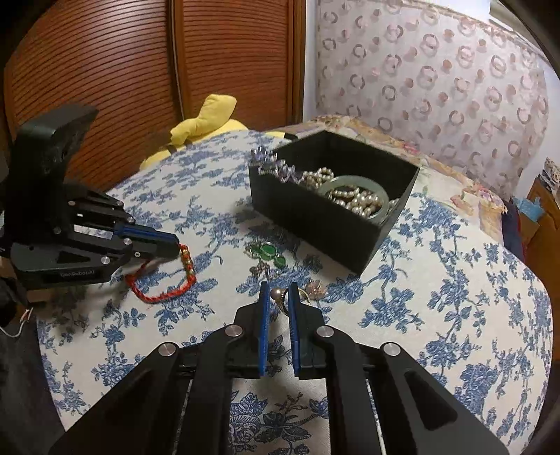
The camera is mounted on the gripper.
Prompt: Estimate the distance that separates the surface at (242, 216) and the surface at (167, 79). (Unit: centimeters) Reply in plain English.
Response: roughly 82.4 cm

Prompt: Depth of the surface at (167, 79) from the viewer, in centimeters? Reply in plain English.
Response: Looks like 60.3 cm.

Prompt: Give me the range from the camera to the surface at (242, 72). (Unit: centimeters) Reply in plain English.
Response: I'd estimate 81.5 cm.

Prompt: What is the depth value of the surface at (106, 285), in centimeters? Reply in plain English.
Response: Approximately 15.8 cm.

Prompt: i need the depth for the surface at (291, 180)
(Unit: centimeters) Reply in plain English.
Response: It's roughly 16.1 cm from the lens.

